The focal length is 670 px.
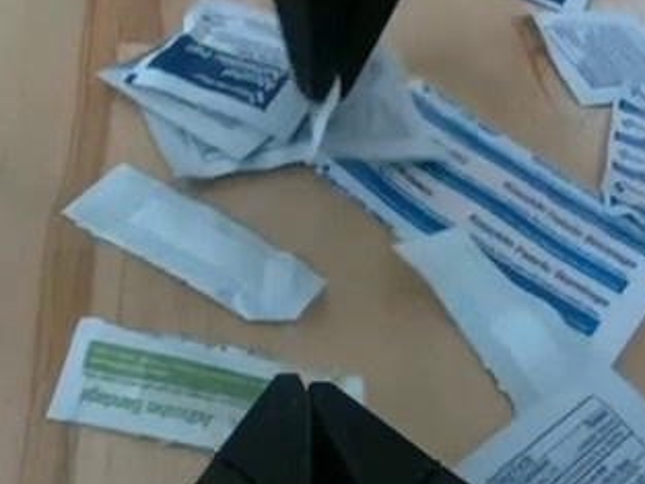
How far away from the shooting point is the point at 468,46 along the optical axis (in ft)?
0.75

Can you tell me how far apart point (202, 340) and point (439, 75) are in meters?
0.12

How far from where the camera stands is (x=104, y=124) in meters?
0.17

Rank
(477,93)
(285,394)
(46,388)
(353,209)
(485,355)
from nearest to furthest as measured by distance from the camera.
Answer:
1. (285,394)
2. (46,388)
3. (485,355)
4. (353,209)
5. (477,93)

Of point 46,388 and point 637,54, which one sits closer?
point 46,388

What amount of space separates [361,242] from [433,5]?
0.12 metres

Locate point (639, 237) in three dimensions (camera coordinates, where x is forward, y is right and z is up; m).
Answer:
(0.183, 0.082, 0.001)

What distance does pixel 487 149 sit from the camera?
195 millimetres

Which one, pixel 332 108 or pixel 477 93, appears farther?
pixel 477 93

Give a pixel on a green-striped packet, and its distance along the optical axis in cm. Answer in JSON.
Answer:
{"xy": [165, 379], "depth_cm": 12.9}

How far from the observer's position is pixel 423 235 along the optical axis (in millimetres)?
169

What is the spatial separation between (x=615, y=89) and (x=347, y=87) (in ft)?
0.34

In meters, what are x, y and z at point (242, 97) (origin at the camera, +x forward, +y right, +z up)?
(0.186, -0.023, 0.039)

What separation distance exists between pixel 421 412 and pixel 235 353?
4.0cm

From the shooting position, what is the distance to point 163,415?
0.407 ft

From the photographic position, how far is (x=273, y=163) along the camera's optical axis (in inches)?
6.86

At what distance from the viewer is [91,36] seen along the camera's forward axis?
0.645 feet

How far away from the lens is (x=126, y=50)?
0.20m
